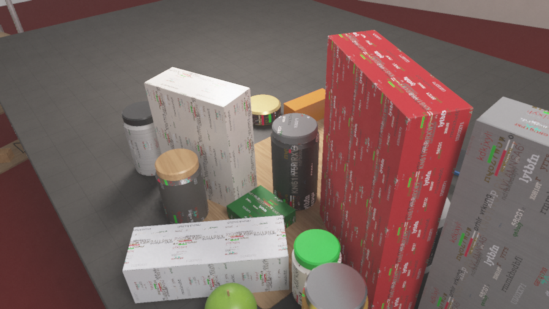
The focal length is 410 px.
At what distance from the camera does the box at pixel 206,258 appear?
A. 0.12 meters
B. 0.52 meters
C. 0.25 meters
B
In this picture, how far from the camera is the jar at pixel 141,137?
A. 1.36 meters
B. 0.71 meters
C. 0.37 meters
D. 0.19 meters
B
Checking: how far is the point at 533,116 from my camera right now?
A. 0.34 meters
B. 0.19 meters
A
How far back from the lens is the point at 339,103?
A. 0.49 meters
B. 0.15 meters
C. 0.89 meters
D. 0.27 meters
A
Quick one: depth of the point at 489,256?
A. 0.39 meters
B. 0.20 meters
A
